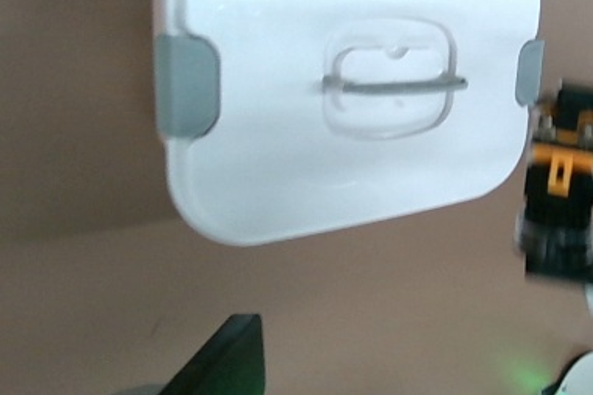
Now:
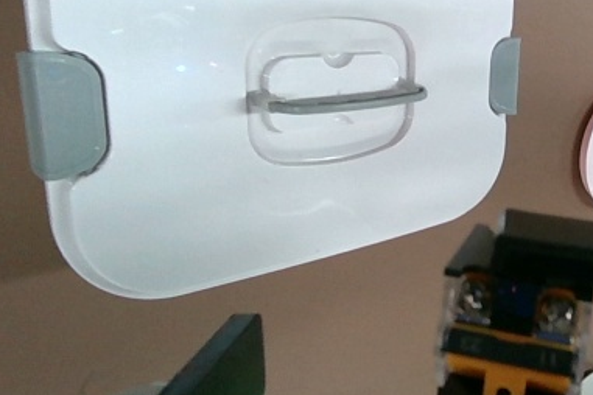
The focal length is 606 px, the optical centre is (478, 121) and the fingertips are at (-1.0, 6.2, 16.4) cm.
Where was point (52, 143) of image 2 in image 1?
[178, 109]
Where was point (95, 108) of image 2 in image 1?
[212, 83]
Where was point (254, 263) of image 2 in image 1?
[320, 220]
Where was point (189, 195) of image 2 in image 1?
[274, 158]
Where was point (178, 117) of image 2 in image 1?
[271, 94]
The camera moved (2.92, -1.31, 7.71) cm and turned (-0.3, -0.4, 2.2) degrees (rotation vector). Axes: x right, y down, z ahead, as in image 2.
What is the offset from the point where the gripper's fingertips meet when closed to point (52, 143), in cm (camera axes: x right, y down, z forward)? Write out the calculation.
In image 1: (178, 109)
Lens distortion: small
With the camera's turn undone = (178, 109) rotated by (0.3, 0.4, -2.2) degrees = (183, 117)
Parallax in x = 183 − 52 = 131 px
Pixels from centre = 183 − 478 = -295 px
Depth = (focal length × move right − pixels from centre × move ahead) ÷ parallax = (606 × 2.92 − (-295) × 7.71) ÷ 131 = (1769.52 − (-2274.45)) ÷ 131 = 4043.97 ÷ 131 = 30.9 cm
Right of the camera ≈ -22.0 cm
Down from the camera ≈ 1.1 cm
Offset = (right, down, depth) − fingertips = (-22.0, 1.1, 30.9) − (-1.0, 6.2, 16.4) = (-21.0, -5.1, 14.5) cm
Would the fingertips close on that exact spot? no
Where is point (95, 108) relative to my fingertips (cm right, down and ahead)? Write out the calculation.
In image 1: (212, 83)
Lens distortion: small
With the camera's turn undone = (212, 83) rotated by (0.3, 0.4, -2.2) degrees = (216, 90)
Parallax in x = 216 − 95 = 121 px
Pixels from centre = 216 − 478 = -262 px
Depth = (focal length × move right − pixels from centre × move ahead) ÷ parallax = (606 × 2.92 − (-262) × 7.71) ÷ 121 = (1769.52 − (-2020.02)) ÷ 121 = 3789.54 ÷ 121 = 31.3 cm
Right of the camera ≈ -20.0 cm
Down from the camera ≈ -0.7 cm
Offset = (right, down, depth) − fingertips = (-20.0, -0.7, 31.3) − (-1.0, 6.2, 16.4) = (-19.0, -6.9, 14.9) cm
Would the fingertips close on that exact spot? no
